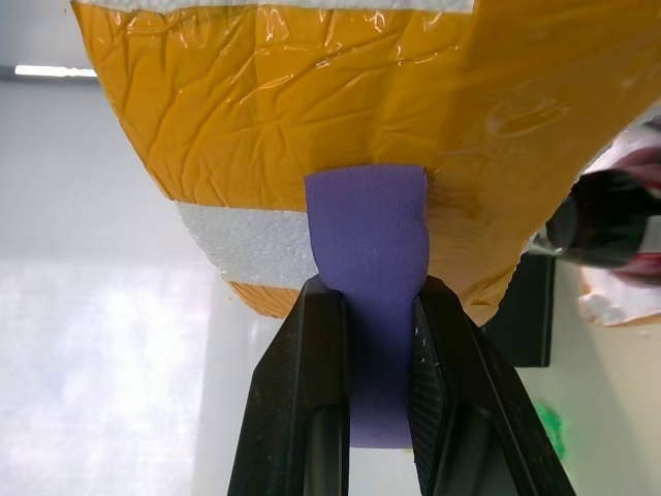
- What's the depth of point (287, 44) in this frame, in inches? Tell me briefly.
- It's 2.6 in away.
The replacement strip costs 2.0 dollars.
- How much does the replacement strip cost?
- 2.0 dollars
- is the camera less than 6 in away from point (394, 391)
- Yes.
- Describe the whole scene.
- Two black gripper fingers hold a purple strip in front of a pale, foam-like piece wrapped in wrinkled orange-yellow tape. On the right are a dark bottle-like object, a flat black item and something bright green. The background is mostly a pale, smooth surface with a bright patch of light on the left.
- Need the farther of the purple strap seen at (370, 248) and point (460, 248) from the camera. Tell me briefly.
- My answer is point (460, 248).
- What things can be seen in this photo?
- A black gripper, a purple strip, a pale foam-like piece covered in shiny orange-yellow tape, a dark bottle-like object, a flat black item and a bit of something green are in view.
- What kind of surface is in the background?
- It is a pale, smooth surface that reflects some light.
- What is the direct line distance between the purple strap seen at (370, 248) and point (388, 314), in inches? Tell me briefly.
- ~0.5 in
